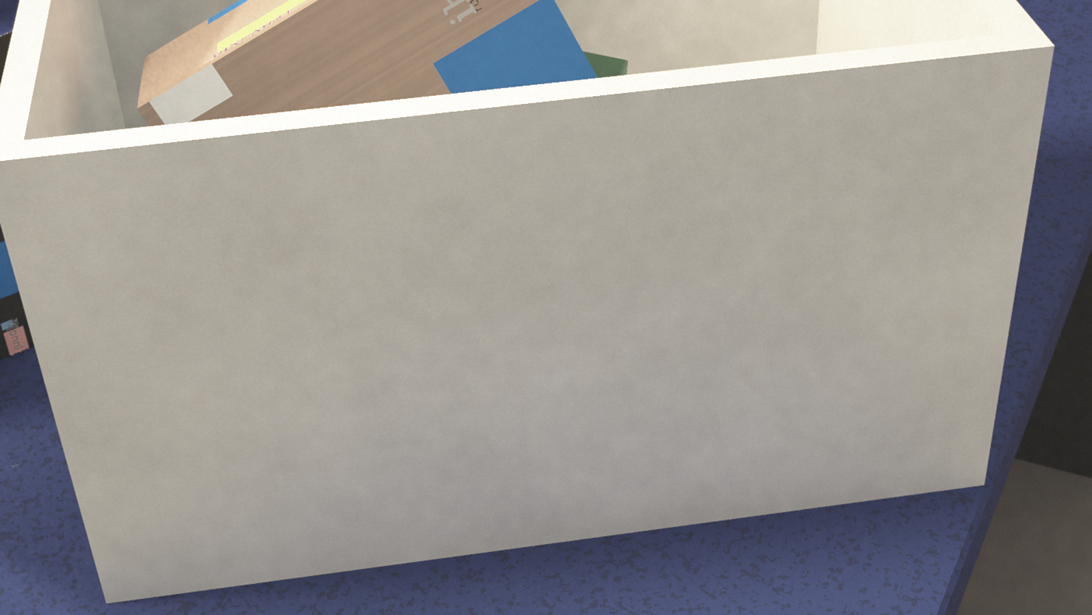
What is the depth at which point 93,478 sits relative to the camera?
52.1cm

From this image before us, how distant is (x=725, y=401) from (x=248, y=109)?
179 mm

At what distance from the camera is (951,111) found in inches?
19.23

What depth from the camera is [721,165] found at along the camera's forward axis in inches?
19.19

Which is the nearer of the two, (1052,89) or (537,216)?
(537,216)

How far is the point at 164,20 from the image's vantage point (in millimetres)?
640

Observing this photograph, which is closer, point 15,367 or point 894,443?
point 894,443

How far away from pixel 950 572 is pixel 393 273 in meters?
0.209

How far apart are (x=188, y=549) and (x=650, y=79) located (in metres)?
0.215

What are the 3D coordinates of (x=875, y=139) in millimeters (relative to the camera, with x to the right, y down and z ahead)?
(96, -49, 490)

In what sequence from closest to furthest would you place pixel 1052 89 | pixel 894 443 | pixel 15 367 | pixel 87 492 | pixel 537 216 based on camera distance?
pixel 537 216 < pixel 87 492 < pixel 894 443 < pixel 15 367 < pixel 1052 89

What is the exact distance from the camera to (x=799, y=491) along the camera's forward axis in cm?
57.0

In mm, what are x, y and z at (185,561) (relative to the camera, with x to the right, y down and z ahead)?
(-117, 83, 547)

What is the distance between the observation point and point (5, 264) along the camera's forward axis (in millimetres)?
640

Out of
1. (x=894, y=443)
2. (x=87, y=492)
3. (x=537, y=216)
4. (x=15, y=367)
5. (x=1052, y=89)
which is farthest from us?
(x=1052, y=89)

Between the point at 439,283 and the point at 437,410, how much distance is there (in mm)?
48

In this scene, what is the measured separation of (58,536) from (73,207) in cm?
16.2

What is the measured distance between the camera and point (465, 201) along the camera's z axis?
0.481 meters

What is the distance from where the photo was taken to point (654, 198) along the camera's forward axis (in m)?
0.491

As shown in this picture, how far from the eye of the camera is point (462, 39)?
21.27 inches

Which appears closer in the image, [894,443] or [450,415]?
[450,415]

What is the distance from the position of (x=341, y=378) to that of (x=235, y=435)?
39 millimetres

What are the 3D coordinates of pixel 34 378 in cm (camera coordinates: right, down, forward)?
(-19.8, 2.7, 65.0)
